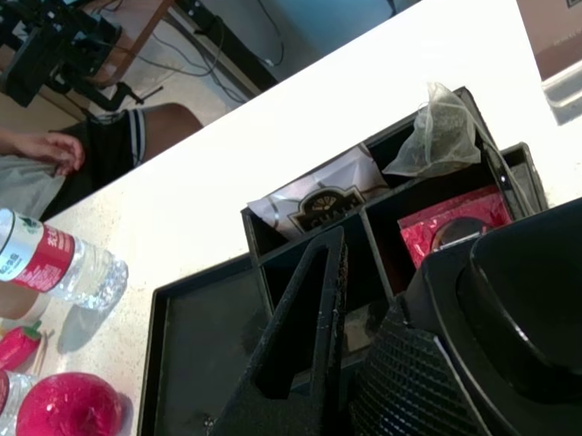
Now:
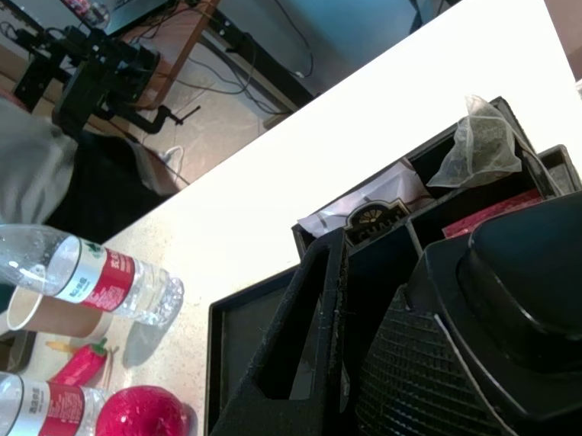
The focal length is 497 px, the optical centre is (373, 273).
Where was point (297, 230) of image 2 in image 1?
[247, 214]
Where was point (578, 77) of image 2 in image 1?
[544, 77]
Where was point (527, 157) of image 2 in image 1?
[487, 149]
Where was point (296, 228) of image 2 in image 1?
[245, 211]
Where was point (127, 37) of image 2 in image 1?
[88, 8]
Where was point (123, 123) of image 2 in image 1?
[80, 99]
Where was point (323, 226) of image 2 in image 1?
[273, 211]
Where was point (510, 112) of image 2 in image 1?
[473, 103]
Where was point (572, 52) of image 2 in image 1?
[540, 50]
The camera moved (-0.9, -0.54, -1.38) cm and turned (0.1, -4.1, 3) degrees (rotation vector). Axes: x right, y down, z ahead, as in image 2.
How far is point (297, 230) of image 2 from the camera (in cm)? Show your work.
In image 1: (247, 214)
Lens distortion: small
Without the rotation = (247, 214) rotated by (-0.1, 4.1, -3) degrees = (281, 221)
Disparity in x = 281 − 297 = -16 px
Pixels from centre = 281 − 373 = -92 px
Depth = (focal length × move right − pixels from centre × move ahead) ÷ disparity = (497 × (-0.9) − (-92) × (-1.38)) ÷ (-16) = (-447.3 − 126.96) ÷ (-16) = -574.26 ÷ (-16) = 35.9 cm
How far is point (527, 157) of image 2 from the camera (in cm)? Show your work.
In image 1: (487, 149)
Lens distortion: small
Without the rotation = (487, 149) rotated by (-0.1, 4.1, -3) degrees = (518, 141)
Disparity in y = 141 − 157 = -16 px
Pixels from centre = 141 − 273 = -132 px
Depth = (focal length × move down − pixels from centre × move ahead) ÷ disparity = (497 × (-0.54) − (-132) × (-1.38)) ÷ (-16) = (-268.38 − 182.16) ÷ (-16) = -450.54 ÷ (-16) = 28.2 cm
